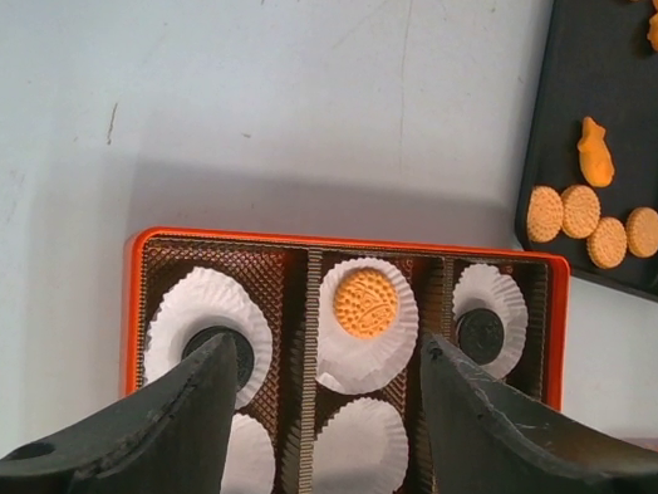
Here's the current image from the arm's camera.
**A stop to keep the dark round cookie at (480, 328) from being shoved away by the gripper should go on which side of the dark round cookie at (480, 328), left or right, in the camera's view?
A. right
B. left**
A.

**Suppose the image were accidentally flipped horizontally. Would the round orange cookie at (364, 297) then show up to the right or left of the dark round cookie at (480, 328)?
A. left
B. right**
B.

